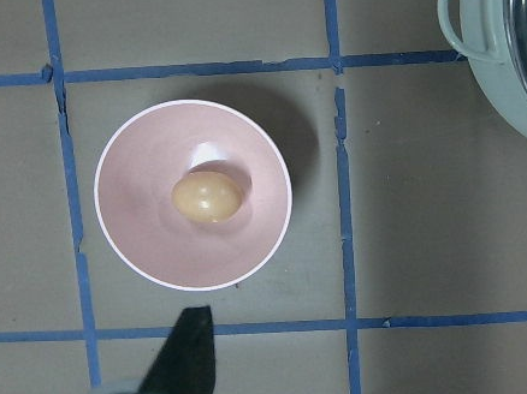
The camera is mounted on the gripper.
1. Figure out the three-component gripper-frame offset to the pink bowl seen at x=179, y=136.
14.6 centimetres left, 0.9 centimetres up and 31.0 centimetres forward, gripper frame.
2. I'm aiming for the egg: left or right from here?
Easy: left.
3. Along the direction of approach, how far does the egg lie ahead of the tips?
28.1 centimetres along the approach axis.
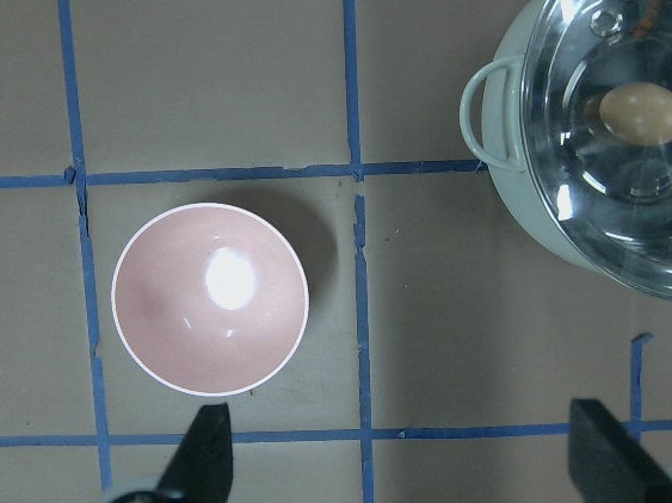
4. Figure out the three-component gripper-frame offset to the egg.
18.2 centimetres right, 10.5 centimetres up and 23.3 centimetres forward, gripper frame.
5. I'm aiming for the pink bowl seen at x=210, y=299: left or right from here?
Easy: left.
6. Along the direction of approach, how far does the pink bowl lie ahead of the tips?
31.0 centimetres along the approach axis.
